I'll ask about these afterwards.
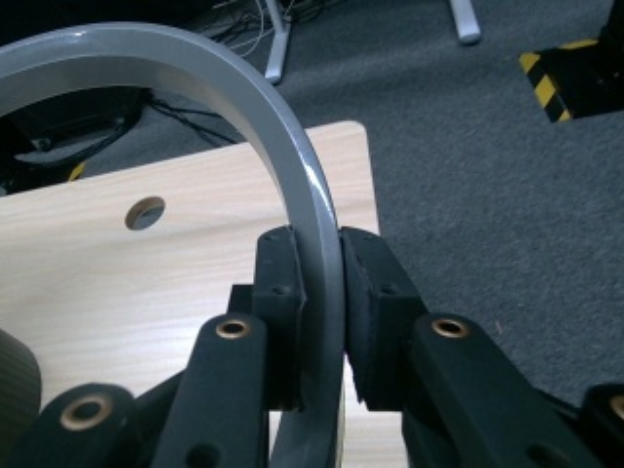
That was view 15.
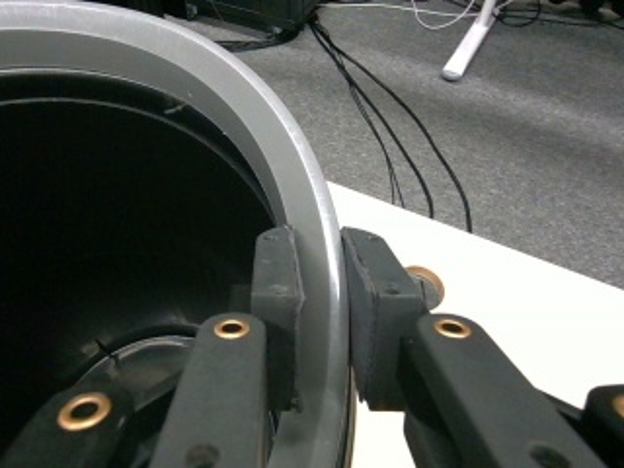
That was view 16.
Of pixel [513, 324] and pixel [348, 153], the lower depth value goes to pixel [513, 324].
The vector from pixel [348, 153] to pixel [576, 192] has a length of 69 cm.
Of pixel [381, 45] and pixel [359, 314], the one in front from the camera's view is pixel [359, 314].
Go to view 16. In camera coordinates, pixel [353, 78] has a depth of 159 cm.
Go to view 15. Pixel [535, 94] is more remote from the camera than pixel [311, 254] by 122 cm.
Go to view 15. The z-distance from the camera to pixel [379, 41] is 172 cm.
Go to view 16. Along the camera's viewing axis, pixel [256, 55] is 166 cm out.
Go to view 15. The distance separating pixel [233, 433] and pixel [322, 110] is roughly 157 cm.
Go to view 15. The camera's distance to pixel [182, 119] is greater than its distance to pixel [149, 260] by 132 cm.
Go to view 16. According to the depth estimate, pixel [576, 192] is 132 cm from the camera.
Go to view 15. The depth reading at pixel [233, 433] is 5 cm.
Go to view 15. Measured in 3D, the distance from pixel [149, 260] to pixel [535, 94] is 132 cm.
